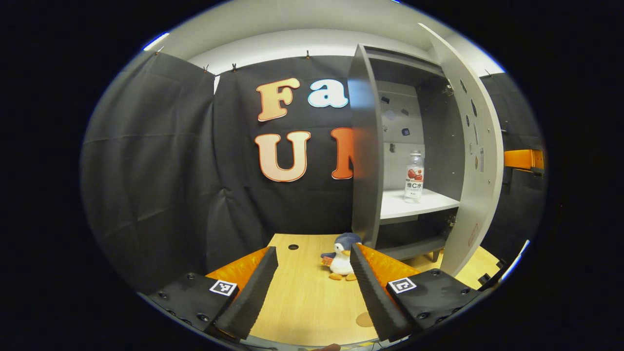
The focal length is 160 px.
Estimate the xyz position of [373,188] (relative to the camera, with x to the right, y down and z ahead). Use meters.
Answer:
(0.168, 0.035, 0.434)

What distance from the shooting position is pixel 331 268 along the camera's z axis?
20.80 inches

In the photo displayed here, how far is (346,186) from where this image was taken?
34.59 inches

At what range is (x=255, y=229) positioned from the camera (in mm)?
977

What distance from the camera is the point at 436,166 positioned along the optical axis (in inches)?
21.88

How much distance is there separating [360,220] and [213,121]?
1.038 metres

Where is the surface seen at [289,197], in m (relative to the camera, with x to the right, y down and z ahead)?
(-0.150, 0.125, 0.909)

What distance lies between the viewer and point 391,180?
2.229 ft

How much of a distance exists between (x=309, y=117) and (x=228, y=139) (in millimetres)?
521

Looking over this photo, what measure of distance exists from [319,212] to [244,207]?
1.564 feet

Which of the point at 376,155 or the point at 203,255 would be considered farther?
the point at 203,255

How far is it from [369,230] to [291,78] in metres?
1.031

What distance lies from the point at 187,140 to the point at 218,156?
24.5 centimetres

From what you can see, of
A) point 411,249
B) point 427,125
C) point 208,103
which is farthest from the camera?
point 208,103

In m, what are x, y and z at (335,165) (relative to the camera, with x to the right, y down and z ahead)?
(0.113, -0.082, 0.857)

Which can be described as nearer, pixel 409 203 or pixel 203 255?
pixel 409 203

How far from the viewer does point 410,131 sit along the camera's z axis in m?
0.637

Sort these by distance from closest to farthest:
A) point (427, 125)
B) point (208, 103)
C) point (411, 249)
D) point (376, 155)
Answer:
point (376, 155) → point (411, 249) → point (427, 125) → point (208, 103)

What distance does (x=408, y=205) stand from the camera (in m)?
0.447

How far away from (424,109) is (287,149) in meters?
0.788

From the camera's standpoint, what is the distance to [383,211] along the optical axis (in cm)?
42.6

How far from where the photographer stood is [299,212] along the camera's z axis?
3.025ft

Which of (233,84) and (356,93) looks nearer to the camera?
(356,93)
